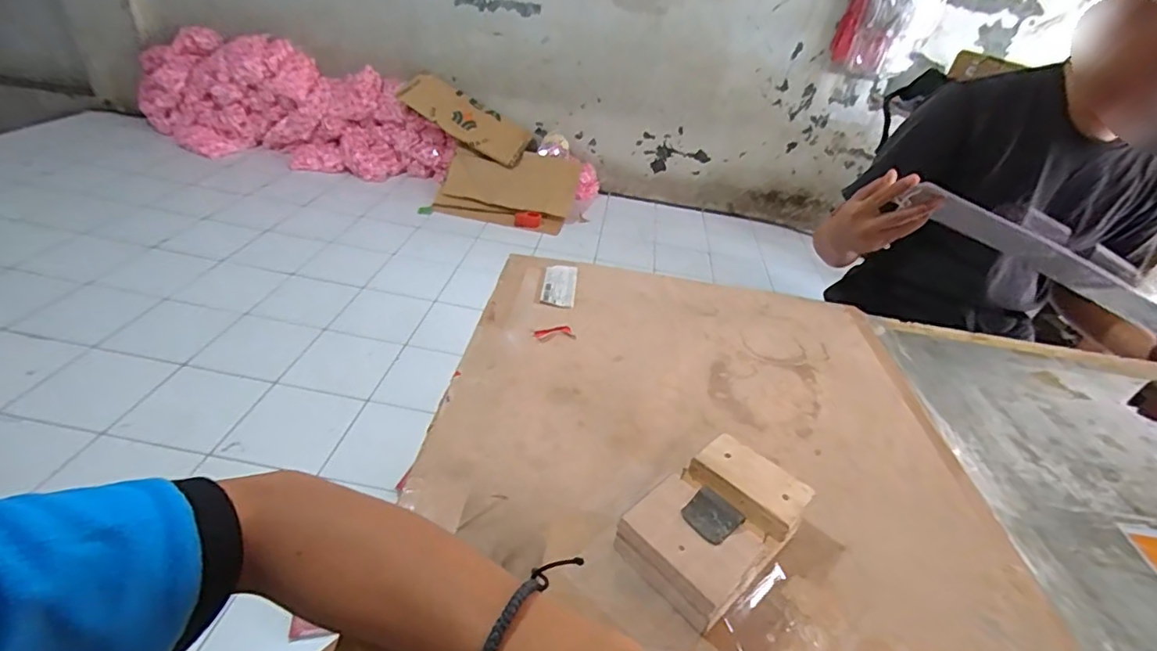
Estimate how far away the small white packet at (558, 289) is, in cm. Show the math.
Edge pixels: (559, 265), (559, 307)
Real span ≈ 5.1 cm
Span in the image = 307 - 265 = 42 px
Focal length ≈ 520 px
Distance = focal length · real span / span in the image = 520 · 5.1 / 42 = 63.1 cm
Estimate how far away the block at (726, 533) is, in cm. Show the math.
Edge pixels: (777, 465), (655, 590)
Real span ≈ 12.0 cm
Span in the image = √((777 - 655)² + (590 - 465)²) = 175 px
Distance = focal length · real span / span in the image = 520 · 12.0 / 175 = 35.7 cm
